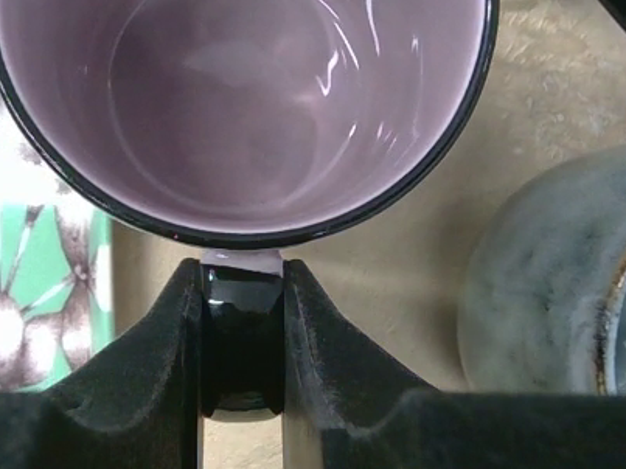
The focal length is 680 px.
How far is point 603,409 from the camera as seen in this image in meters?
0.04

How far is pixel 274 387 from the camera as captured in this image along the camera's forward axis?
0.424 ft

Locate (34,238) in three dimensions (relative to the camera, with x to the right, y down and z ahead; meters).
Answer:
(-0.087, 0.001, 0.204)

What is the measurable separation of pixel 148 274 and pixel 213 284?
0.09 meters

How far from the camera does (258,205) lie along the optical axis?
15.9cm

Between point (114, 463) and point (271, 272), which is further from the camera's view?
point (271, 272)

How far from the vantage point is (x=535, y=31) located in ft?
0.74

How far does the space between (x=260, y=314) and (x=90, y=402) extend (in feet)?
0.18

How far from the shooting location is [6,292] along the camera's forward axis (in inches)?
8.00

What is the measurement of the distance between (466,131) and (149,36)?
11.1 centimetres

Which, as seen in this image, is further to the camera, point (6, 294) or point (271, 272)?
point (6, 294)

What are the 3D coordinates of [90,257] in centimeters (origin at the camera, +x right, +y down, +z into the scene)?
(-6.9, 0.7, 20.5)

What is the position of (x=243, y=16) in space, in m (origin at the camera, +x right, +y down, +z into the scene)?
(-0.018, -0.054, 0.164)

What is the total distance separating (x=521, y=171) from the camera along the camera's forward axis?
0.23m

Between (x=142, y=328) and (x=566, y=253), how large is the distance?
96 mm

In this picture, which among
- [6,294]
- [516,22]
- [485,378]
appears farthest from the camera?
[516,22]

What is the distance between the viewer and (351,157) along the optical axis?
0.16 meters

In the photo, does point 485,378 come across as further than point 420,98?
Yes

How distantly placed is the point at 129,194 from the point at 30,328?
10.3 centimetres

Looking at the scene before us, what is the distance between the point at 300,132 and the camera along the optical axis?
16.5 centimetres

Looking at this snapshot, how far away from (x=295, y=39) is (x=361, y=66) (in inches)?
0.71

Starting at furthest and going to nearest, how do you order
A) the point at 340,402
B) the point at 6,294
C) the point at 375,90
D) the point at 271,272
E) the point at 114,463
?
1. the point at 6,294
2. the point at 375,90
3. the point at 271,272
4. the point at 340,402
5. the point at 114,463

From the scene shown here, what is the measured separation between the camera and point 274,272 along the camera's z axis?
0.426 ft
